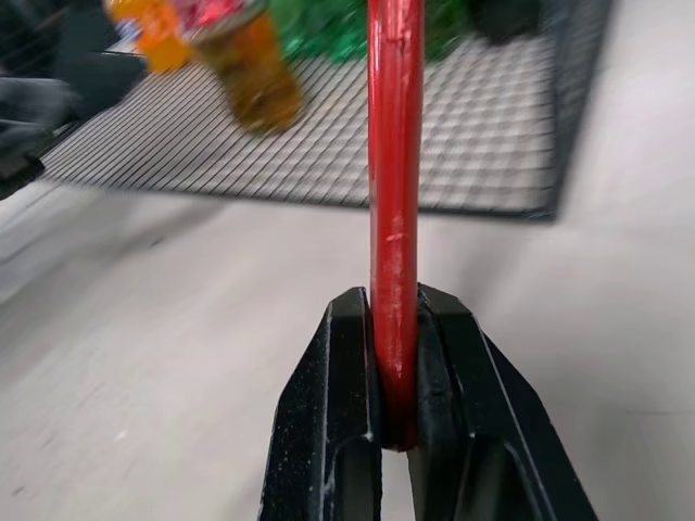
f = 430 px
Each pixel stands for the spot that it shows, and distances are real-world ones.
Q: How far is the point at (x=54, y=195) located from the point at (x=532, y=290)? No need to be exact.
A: Roughly 15 in
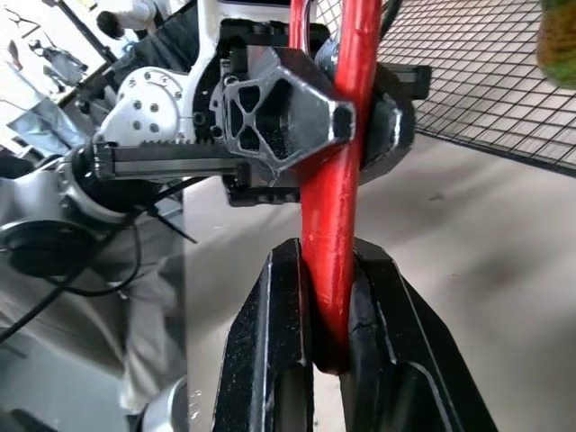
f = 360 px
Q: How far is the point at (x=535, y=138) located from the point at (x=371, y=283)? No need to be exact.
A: Roughly 7 in
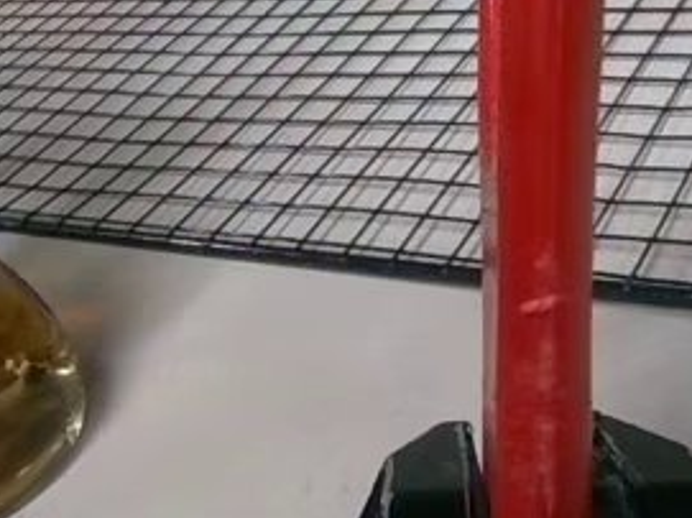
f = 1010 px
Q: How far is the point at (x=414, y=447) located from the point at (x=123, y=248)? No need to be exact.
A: Roughly 7 in
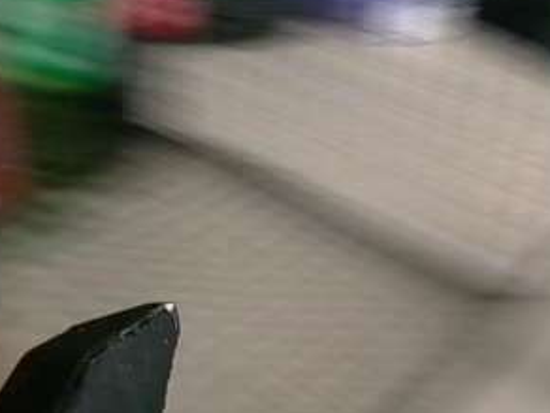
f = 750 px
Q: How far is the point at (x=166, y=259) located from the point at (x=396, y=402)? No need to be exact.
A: Roughly 4 in
